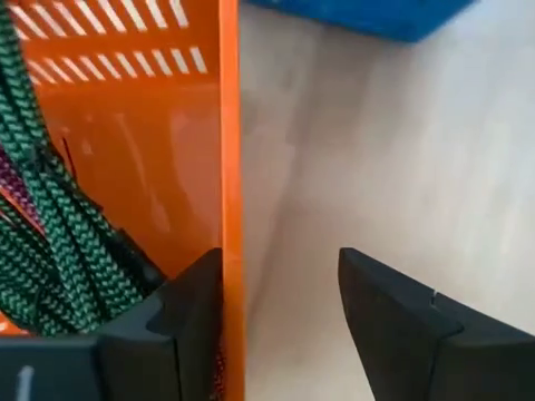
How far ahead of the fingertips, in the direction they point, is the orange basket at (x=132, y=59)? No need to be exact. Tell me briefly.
0.04 m.

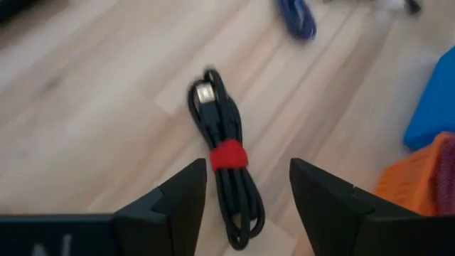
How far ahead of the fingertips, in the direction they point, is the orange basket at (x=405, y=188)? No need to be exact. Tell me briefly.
0.04 m.

